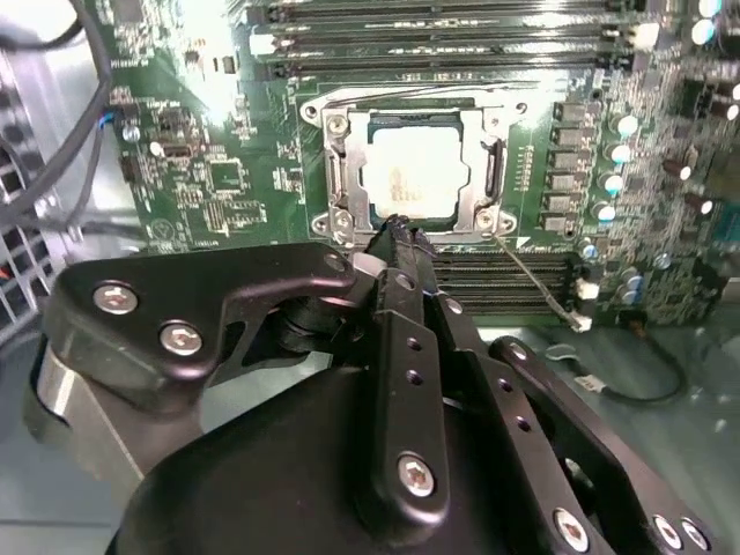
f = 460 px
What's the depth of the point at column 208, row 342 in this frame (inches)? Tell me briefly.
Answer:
About 2.8 inches from the camera.
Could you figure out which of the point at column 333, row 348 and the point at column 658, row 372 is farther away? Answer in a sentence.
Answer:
The farther one is the point at column 658, row 372.
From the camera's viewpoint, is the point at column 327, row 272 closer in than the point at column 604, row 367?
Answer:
yes
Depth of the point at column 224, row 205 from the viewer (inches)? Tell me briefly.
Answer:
Depth: 9.2 inches.
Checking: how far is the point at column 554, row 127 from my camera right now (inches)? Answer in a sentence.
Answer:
The camera is 8.1 inches from the point at column 554, row 127.
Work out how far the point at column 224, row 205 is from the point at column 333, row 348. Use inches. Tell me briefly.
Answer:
Best guess: 5.8 inches.
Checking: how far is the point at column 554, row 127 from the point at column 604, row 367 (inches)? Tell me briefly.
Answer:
Close to 4.8 inches.
